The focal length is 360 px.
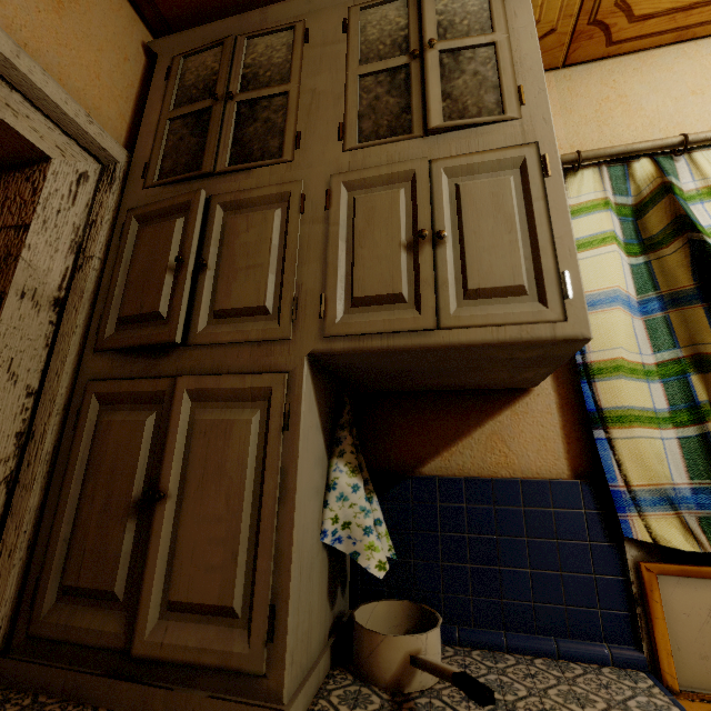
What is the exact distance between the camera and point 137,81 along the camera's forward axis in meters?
1.34

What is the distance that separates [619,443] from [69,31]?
6.75 ft

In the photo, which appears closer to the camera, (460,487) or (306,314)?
(306,314)

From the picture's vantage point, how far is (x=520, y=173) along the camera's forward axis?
88cm

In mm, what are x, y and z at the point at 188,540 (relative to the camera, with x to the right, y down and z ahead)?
(-362, 401, 770)

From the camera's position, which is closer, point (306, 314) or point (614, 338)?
point (306, 314)

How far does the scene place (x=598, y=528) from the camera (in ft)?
3.32

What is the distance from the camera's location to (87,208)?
112 cm

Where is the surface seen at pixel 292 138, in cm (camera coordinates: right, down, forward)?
(-19, -65, 107)

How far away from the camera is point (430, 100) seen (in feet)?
3.15

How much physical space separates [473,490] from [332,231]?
2.89 feet

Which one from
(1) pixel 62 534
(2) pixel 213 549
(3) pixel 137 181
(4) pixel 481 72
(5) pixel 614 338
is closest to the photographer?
(2) pixel 213 549

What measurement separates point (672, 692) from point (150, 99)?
2.35 metres

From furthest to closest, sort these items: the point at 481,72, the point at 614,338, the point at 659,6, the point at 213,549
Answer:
the point at 659,6 → the point at 614,338 → the point at 481,72 → the point at 213,549

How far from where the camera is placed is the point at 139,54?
1.36 meters

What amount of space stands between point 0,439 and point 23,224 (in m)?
0.57

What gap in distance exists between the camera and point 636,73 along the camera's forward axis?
1.43m

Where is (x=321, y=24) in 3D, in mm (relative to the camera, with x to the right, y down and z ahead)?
(-113, -1107, 1190)

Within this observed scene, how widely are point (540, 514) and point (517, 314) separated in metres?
0.66

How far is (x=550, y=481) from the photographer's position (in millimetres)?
1070

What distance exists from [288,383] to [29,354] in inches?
28.1

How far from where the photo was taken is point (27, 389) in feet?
3.06

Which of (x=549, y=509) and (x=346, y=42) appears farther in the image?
(x=346, y=42)
